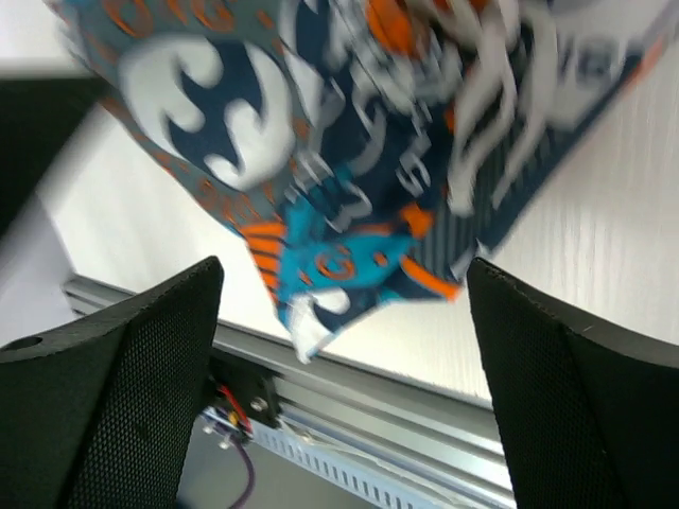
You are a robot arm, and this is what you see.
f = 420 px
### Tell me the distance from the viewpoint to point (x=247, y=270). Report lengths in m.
0.341

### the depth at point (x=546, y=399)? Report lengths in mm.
94

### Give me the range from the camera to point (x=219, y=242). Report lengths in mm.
349

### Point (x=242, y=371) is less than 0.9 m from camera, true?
yep

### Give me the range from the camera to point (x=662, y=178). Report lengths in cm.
17.2

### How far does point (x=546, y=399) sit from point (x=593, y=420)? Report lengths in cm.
1.6

